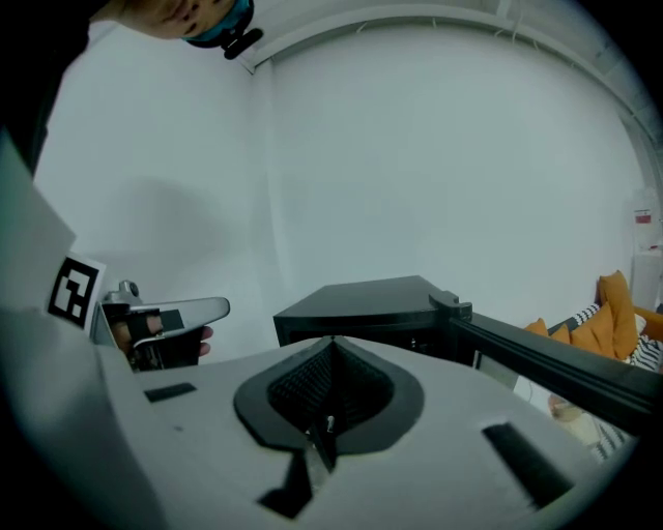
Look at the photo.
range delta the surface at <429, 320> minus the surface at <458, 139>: -204mm
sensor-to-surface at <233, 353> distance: 459mm
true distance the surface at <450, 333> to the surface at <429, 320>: 44mm
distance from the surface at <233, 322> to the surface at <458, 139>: 1137mm
